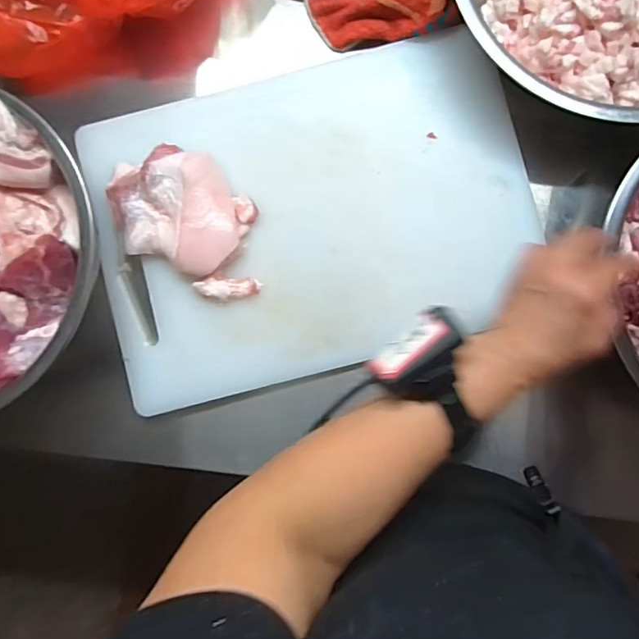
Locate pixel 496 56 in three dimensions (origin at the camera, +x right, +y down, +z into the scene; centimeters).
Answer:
(16.9, -25.2, 43.7)

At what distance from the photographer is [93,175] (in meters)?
0.565

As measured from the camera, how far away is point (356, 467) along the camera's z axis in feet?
1.124

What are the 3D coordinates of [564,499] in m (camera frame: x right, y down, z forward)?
(0.367, 0.260, 0.764)

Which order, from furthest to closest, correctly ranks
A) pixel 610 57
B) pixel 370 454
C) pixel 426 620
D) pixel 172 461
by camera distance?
pixel 172 461, pixel 610 57, pixel 370 454, pixel 426 620

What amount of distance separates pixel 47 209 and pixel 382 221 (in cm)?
34.8

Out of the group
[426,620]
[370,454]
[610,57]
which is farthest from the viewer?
[610,57]

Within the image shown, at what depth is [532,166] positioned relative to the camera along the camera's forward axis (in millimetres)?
645

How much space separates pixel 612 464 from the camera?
2.401 feet

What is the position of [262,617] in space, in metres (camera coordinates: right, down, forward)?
(-0.025, 0.133, 0.251)

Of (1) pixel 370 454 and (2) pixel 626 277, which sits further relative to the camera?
(2) pixel 626 277

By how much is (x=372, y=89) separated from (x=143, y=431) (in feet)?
1.474

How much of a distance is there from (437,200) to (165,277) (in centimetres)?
31.3

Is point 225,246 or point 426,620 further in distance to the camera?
point 225,246

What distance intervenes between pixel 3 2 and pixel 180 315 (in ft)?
1.274

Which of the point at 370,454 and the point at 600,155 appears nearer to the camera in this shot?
the point at 370,454

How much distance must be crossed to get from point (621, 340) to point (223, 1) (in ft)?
1.975

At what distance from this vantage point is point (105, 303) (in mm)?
573

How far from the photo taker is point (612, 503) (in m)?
0.736

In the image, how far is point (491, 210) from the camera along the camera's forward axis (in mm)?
530

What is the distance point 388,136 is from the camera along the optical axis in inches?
20.74

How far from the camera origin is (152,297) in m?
0.570

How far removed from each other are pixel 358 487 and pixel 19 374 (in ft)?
1.164
